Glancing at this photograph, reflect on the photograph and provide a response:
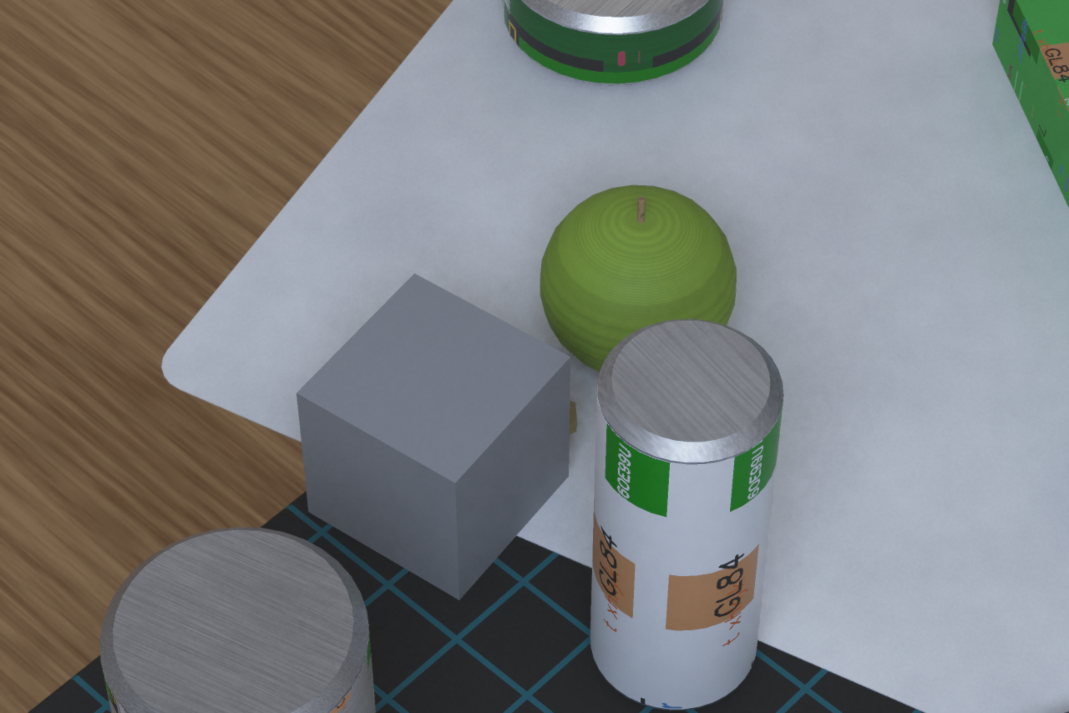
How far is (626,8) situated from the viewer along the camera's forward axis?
1036 mm

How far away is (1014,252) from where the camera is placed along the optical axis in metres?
1.00

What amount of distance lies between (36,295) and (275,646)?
4.227 ft

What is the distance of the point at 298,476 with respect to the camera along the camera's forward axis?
190.6 cm

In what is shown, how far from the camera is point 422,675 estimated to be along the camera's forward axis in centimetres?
88.8

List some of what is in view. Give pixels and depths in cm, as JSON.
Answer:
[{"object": "block", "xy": [436, 434], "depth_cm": 87.1}]

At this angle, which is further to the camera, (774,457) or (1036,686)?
(1036,686)

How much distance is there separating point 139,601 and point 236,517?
1116 mm

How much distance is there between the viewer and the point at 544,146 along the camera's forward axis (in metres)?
1.04

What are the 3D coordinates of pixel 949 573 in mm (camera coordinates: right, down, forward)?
(136, 71, 913)

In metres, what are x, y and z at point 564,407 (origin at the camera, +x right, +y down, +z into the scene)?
(0.010, 0.017, 0.907)

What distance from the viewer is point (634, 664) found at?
861mm

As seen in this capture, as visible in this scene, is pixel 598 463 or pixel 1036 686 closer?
pixel 598 463

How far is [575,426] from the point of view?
0.95 m

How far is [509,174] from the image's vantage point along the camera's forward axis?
3.378 ft

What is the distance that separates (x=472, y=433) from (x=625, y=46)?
0.737 feet

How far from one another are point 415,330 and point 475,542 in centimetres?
7.1

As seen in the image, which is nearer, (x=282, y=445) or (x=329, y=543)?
(x=329, y=543)
